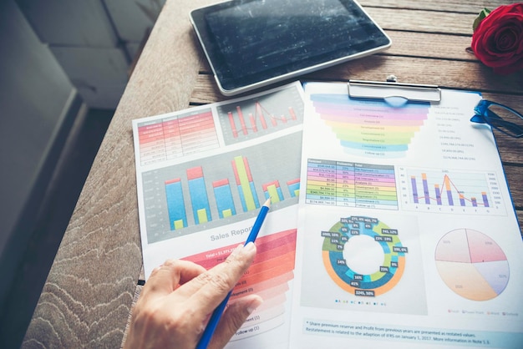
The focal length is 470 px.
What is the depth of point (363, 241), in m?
0.493
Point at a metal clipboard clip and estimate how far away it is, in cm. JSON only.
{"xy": [393, 92], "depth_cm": 59.9}
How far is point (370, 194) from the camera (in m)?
0.525
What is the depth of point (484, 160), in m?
0.539
